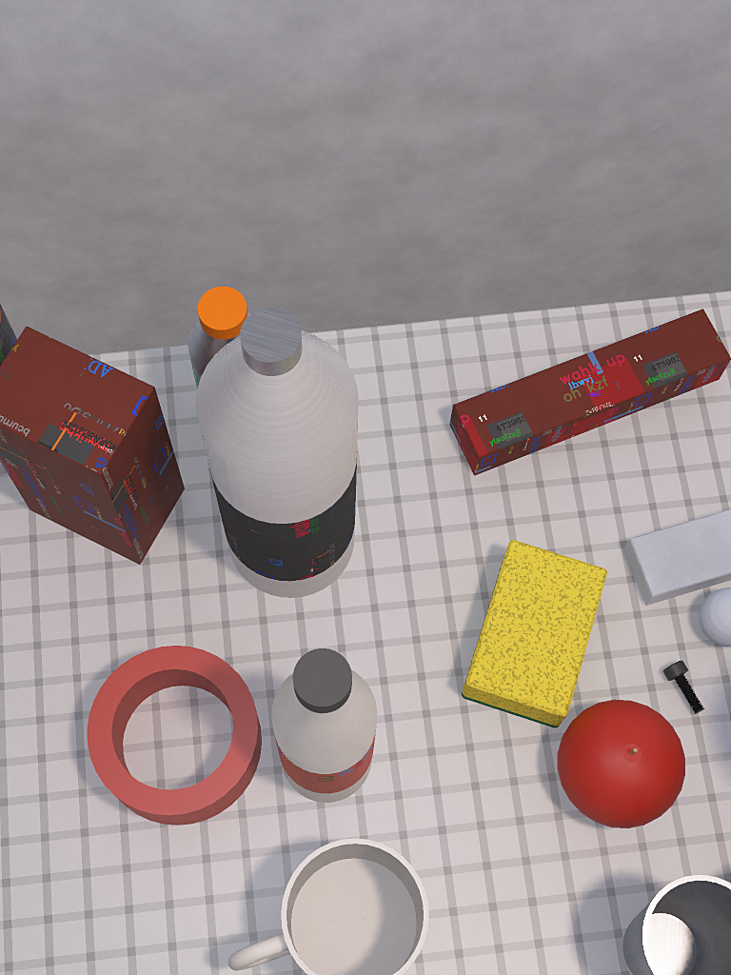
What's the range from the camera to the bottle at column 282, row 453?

Approx. 73.9 centimeters

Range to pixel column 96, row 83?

Approx. 103.7 centimeters

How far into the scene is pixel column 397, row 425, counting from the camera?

Approx. 101.3 centimeters

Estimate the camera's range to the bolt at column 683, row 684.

Approx. 94.0 centimeters

